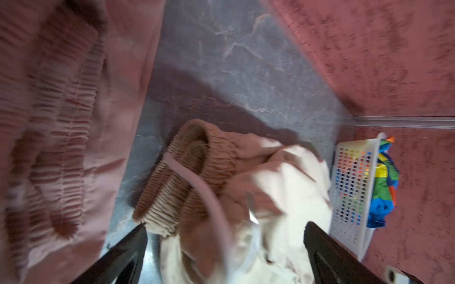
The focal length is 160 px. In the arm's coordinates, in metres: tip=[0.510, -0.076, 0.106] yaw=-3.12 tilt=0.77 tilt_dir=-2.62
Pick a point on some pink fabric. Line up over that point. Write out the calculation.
Pink fabric: pixel (78, 49)
Where the gripper would land: (176, 194)
Error right in the picture ≈ -0.057 m
Error up in the picture ≈ 0.101 m
Picture right, in the arm's axes = (cos(yaw), sin(yaw)) = (cos(-3.12), sin(-3.12)) = (-1.000, -0.022)
Picture up, in the arm's axes = (-sin(yaw), cos(yaw)) = (0.022, -1.000)
Move = error right * picture right + error up * picture up = -0.057 * (-1.000, -0.022) + 0.101 * (0.022, -1.000) = (0.059, -0.100) m
Target = tip + move = (0.510, -0.076) + (0.059, -0.100) = (0.569, -0.176) m
Length of the move = sqrt(0.059^2 + (-0.100)^2) = 0.116 m
Lined up to begin with (within 0.02 m)? 0.116 >= 0.02, so no
